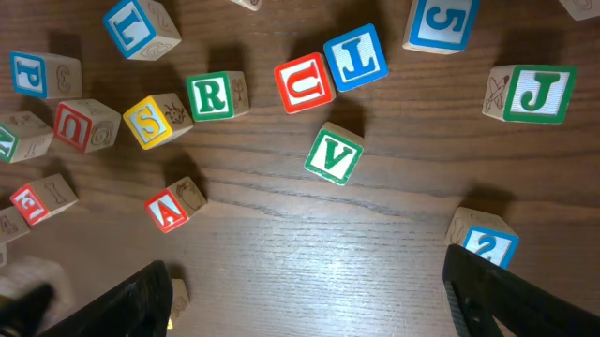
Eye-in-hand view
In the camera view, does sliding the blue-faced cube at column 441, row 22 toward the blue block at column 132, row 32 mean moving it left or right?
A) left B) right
A) left
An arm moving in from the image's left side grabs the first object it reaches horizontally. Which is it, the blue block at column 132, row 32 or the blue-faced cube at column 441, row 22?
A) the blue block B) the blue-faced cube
A) the blue block
